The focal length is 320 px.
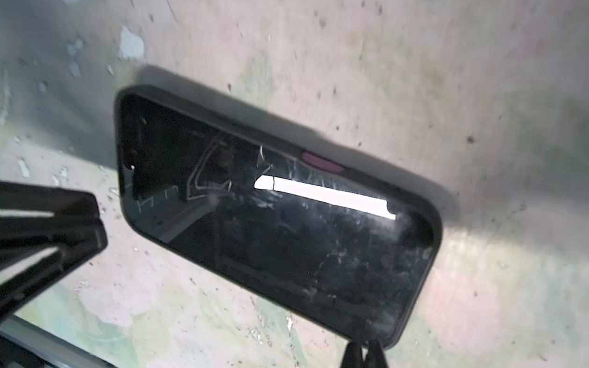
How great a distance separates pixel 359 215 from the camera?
0.13m

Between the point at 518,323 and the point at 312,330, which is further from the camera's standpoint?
the point at 312,330

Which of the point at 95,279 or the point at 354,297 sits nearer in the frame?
the point at 354,297

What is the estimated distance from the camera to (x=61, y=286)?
0.894 ft

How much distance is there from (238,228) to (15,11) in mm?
150

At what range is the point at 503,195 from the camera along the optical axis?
10.0 cm

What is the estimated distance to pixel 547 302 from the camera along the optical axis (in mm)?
104

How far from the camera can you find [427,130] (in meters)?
0.11

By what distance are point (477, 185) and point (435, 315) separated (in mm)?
59

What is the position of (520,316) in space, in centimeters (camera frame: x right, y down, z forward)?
(8.9, 4.9, 11.1)

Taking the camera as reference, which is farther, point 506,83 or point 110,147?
point 110,147

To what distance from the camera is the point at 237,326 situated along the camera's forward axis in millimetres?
196

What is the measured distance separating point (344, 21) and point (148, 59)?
0.309ft

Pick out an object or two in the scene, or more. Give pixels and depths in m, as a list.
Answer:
- phone (272,222): 0.150 m
- purple button (323,163): 0.129 m

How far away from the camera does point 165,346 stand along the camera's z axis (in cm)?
23.8

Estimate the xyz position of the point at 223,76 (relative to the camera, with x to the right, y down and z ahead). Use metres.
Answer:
(-0.028, -0.042, 0.141)

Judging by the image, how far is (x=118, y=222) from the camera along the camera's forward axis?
8.33 inches

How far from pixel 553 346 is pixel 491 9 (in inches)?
4.74
